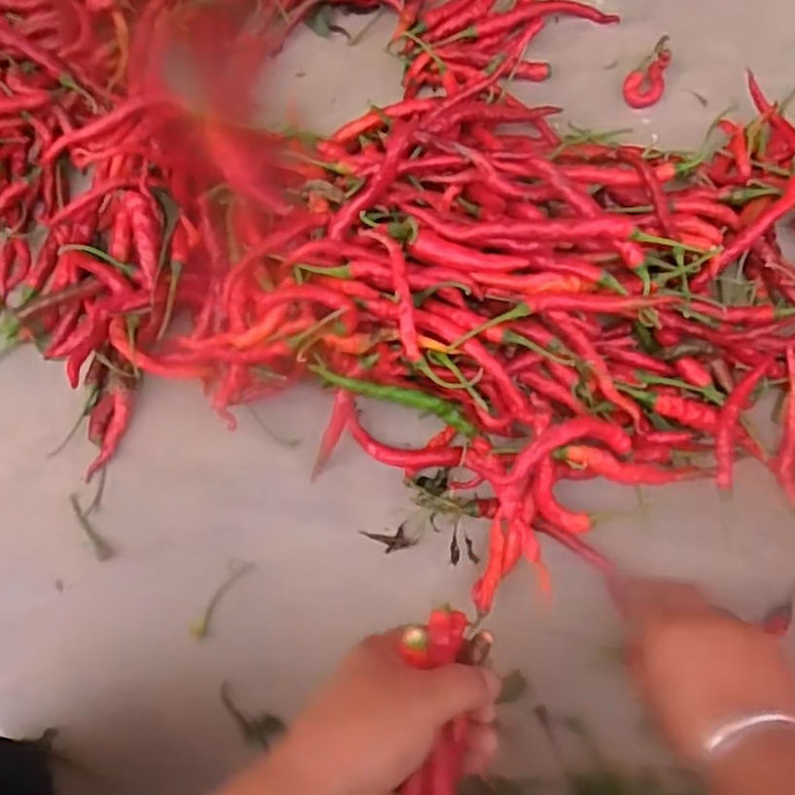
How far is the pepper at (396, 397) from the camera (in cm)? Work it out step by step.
Edges: (311, 366), (474, 427)
Real size: about 11.3 cm
Size in the image = sqrt((474 - 311)^2 + (427 - 366)^2) = 174 px
Focal length: about 760 px
Distance from the camera = focal length * real size / size in the image = 760 * 11.3 / 174 = 49.4 cm
